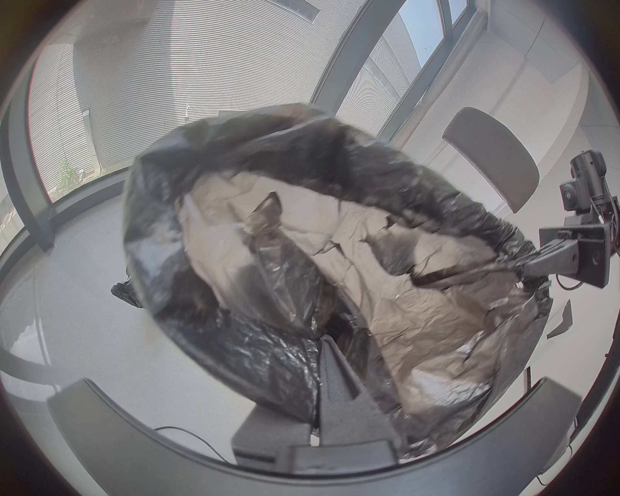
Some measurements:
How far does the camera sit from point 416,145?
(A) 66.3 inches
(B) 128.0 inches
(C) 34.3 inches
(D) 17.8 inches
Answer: A
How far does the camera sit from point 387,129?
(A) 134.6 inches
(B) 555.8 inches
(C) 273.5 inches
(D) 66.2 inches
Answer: D
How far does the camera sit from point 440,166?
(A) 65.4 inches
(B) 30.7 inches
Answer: A
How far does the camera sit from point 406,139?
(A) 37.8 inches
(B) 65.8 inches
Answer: B
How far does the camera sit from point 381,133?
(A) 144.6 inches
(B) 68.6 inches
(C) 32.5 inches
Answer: B
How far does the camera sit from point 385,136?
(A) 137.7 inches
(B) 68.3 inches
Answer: B
